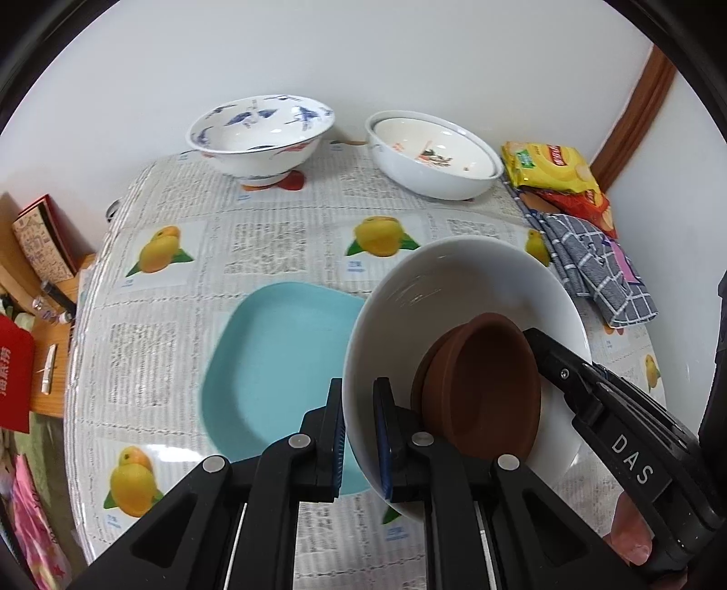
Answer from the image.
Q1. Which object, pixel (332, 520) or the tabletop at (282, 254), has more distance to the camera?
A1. The tabletop at (282, 254)

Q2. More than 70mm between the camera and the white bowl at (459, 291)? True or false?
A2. True

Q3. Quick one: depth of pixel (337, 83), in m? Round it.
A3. Approximately 0.31m

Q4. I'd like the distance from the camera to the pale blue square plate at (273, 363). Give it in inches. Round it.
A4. Approximately 8in

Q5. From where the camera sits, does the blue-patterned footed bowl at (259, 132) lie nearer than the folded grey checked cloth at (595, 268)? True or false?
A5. False

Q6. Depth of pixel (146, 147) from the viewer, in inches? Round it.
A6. Approximately 12in

